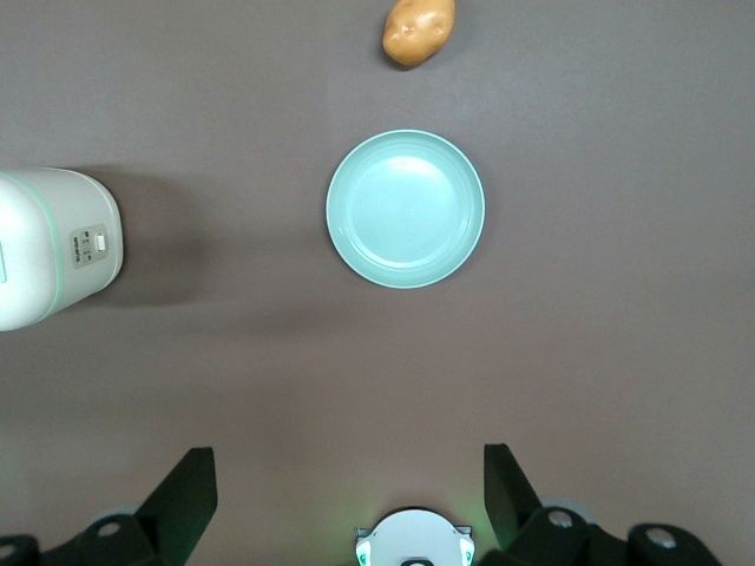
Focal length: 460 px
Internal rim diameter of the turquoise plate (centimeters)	19 centimeters
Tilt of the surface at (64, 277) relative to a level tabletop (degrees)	87°
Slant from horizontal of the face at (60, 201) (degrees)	85°
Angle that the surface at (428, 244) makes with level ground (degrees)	1°
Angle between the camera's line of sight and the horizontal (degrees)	75°
